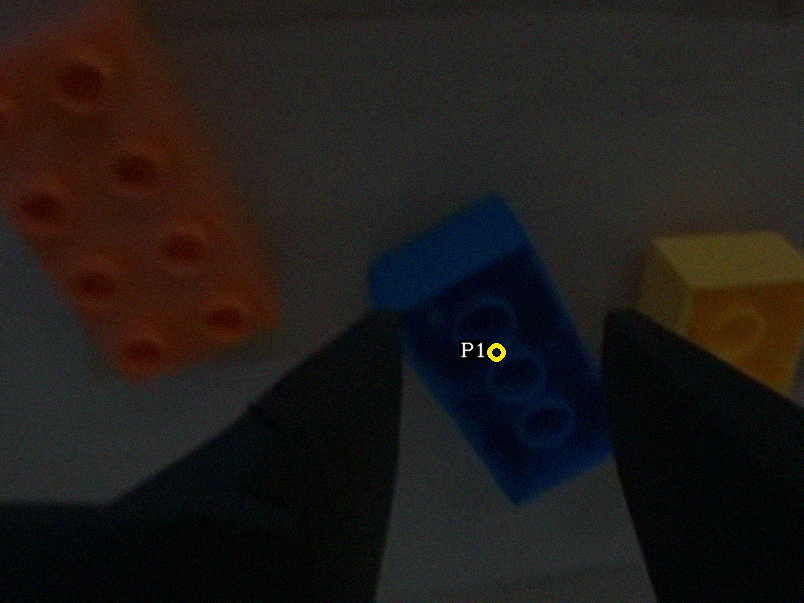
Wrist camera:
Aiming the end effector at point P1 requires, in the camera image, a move down.
